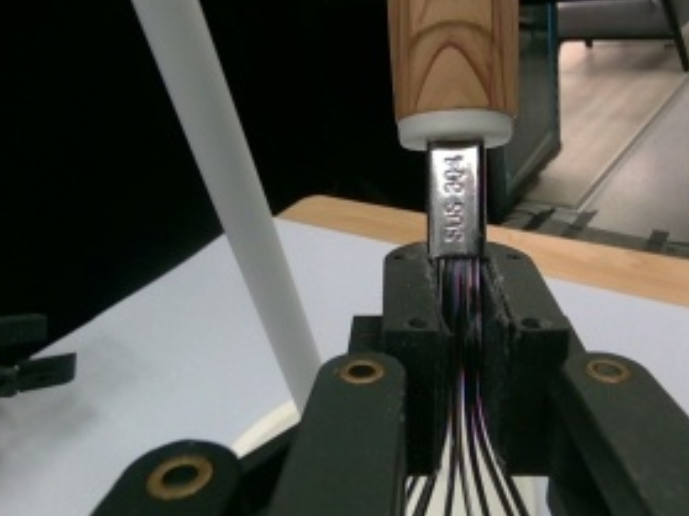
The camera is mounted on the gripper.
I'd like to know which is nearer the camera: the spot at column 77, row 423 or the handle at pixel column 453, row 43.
handle at pixel column 453, row 43
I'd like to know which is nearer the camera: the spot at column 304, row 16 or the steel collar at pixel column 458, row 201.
steel collar at pixel column 458, row 201
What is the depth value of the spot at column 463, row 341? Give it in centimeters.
9.5
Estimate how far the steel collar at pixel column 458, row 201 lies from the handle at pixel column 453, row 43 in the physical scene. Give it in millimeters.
28
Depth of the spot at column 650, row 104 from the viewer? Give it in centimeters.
257.0
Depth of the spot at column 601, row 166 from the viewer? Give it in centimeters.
215.7
